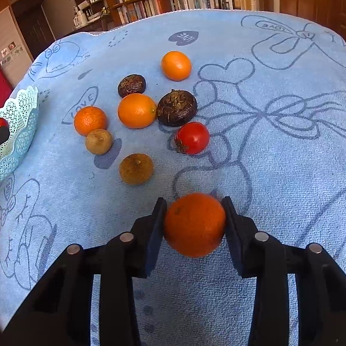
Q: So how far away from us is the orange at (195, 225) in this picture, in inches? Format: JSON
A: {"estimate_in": 3.5}
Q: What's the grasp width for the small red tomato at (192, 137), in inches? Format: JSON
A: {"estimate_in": 1.1}
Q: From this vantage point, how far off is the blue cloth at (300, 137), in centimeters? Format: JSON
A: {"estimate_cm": 14.9}
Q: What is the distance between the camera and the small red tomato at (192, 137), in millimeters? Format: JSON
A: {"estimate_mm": 144}
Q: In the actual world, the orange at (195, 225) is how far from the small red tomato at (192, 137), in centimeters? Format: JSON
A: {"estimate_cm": 7.4}
